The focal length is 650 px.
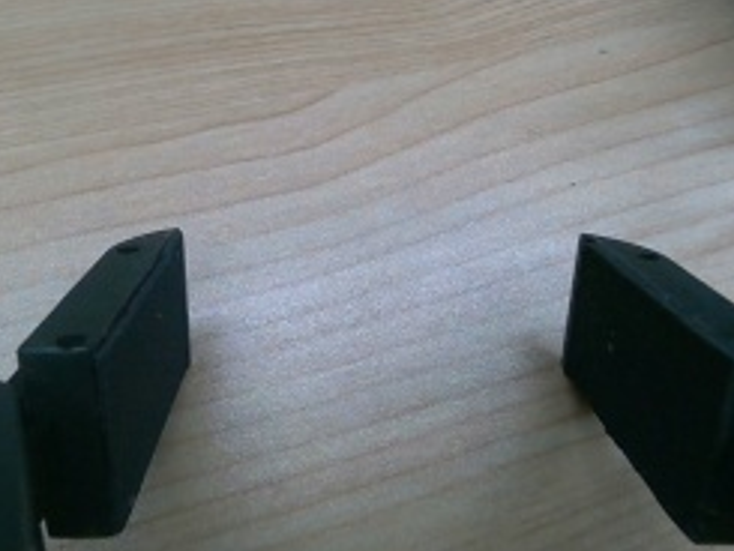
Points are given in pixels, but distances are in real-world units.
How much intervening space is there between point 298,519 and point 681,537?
0.06 m

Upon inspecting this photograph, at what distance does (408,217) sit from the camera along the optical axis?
122mm

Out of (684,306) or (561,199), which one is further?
(561,199)

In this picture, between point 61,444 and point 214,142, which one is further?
point 214,142

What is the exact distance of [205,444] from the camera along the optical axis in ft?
0.33

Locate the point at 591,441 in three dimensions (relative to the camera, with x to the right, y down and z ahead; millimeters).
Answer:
(35, 26, 107)

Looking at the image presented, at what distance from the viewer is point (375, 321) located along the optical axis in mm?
112

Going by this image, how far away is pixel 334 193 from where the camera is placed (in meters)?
0.12

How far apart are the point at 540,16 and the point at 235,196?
0.08m

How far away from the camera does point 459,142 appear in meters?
0.13

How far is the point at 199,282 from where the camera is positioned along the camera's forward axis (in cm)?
11.3

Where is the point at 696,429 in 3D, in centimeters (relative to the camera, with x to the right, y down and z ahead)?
(3.4, 1.6, 7.0)

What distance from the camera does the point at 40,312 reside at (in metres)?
0.11

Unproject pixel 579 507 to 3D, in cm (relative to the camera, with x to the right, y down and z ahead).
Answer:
(3.2, 3.5, 10.2)

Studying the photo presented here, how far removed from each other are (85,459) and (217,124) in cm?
7.9

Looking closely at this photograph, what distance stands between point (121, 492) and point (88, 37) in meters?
0.11

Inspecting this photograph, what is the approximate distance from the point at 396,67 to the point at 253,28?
0.03 meters

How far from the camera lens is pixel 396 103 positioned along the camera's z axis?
0.440ft

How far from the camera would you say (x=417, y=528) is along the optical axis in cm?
9.9

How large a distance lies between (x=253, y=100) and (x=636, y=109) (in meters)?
0.08

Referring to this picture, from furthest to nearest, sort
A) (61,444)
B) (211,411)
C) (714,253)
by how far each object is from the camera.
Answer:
(714,253) → (211,411) → (61,444)

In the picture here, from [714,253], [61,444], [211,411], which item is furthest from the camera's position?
[714,253]
